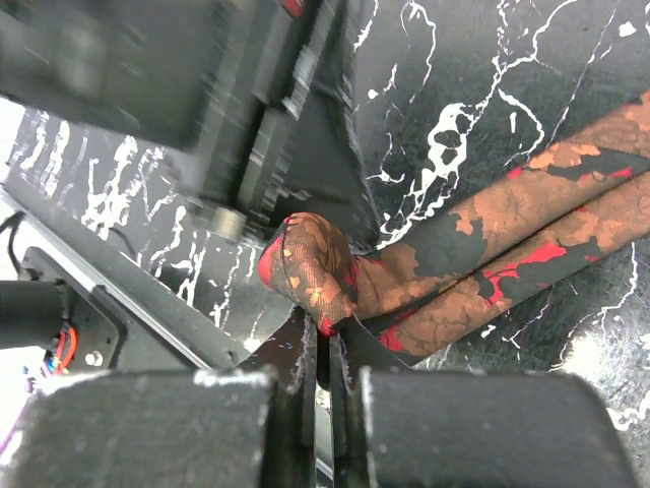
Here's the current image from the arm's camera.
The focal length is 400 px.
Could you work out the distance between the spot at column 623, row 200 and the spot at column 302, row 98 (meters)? 0.157 meters
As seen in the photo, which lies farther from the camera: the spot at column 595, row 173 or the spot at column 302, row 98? the spot at column 595, row 173
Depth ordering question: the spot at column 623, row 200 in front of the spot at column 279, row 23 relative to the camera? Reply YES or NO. NO
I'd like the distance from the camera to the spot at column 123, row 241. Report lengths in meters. 0.372 meters
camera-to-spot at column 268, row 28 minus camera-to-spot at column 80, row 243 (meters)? -0.292 meters
